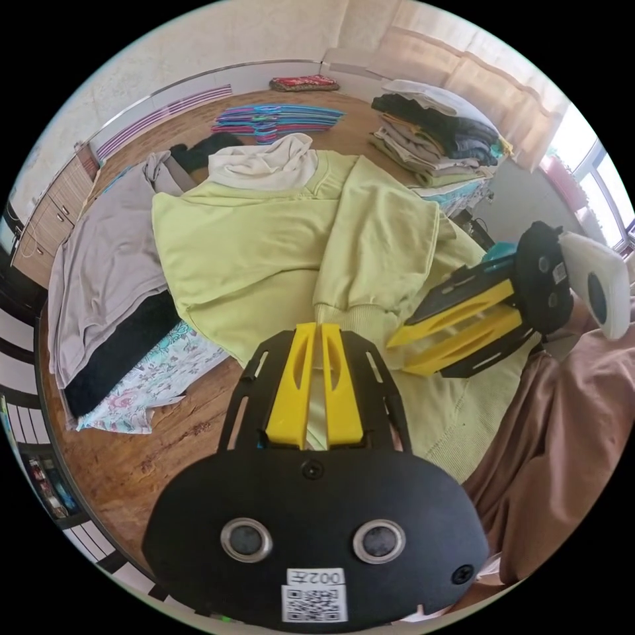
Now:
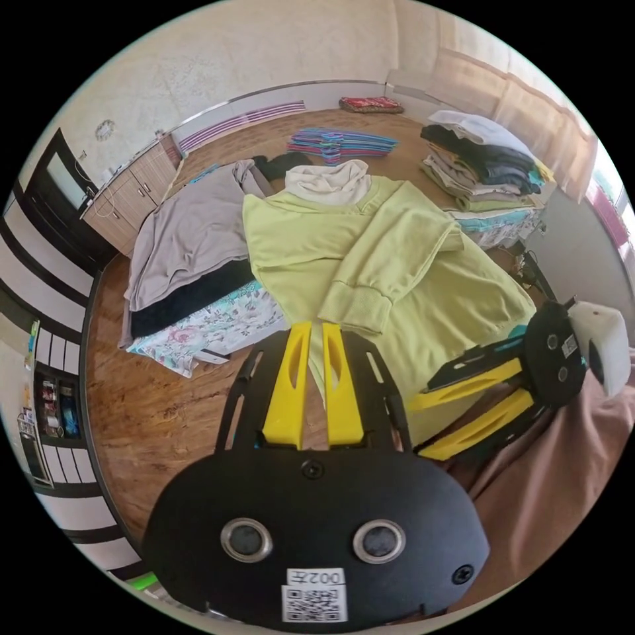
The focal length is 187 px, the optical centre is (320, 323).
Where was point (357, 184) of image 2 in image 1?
[301, 161]
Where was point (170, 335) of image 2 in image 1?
[110, 405]
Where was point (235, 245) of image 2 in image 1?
[149, 272]
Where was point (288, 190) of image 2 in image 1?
[212, 179]
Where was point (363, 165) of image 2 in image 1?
[306, 138]
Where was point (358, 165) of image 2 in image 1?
[299, 139]
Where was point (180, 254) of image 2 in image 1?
[87, 301]
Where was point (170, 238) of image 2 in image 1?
[78, 276]
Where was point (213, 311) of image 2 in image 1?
[147, 366]
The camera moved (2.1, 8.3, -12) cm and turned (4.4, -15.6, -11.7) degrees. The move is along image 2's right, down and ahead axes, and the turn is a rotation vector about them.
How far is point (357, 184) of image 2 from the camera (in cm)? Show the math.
Same point in image 1: (301, 161)
Lens distortion: too large to triangulate
Depth by eye ~ 51.7 cm
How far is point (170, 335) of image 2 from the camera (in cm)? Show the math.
Same point in image 1: (110, 405)
Lens distortion: too large to triangulate
Depth by eye ~ 48.0 cm
